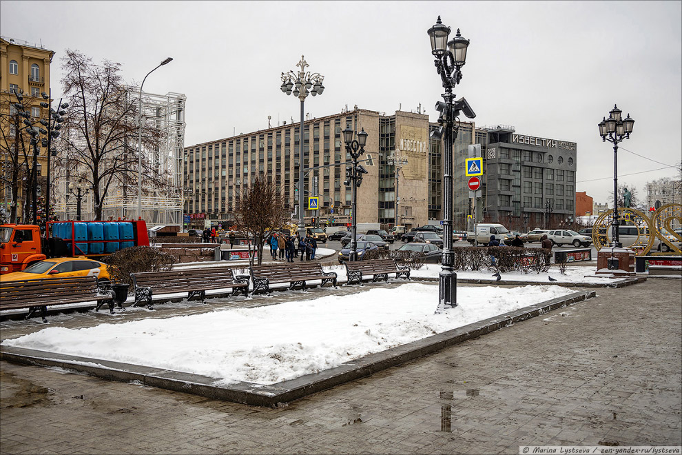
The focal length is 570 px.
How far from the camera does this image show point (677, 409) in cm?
598

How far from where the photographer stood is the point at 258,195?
2378 cm

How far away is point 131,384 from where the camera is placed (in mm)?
7012

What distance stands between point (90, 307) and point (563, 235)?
4816 cm

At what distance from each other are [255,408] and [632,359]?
5.69m

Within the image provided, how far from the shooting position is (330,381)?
6.85m

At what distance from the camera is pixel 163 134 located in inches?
1585

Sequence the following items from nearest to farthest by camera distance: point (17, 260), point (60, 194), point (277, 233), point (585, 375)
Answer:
point (585, 375)
point (17, 260)
point (277, 233)
point (60, 194)

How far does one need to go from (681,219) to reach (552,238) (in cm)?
2678

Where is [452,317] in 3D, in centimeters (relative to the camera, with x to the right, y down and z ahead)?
(224, 180, 1141)

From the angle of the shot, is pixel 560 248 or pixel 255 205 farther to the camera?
pixel 560 248

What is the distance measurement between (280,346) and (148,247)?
1182cm

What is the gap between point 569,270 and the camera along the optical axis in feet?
87.7

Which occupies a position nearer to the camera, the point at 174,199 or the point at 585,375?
the point at 585,375

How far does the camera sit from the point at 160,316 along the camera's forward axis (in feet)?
40.5

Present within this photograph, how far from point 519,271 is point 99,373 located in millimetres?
19364

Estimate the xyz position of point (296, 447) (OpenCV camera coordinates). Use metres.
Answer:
(-0.38, 1.89, 4.90)

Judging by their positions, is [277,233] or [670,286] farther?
[277,233]

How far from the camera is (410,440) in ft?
16.5

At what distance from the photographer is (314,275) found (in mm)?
18500

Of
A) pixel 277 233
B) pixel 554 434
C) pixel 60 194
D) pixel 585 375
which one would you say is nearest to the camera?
pixel 554 434

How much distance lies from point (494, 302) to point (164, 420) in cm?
960

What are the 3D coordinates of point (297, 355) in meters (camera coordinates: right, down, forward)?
(-0.57, 1.67, 7.43)
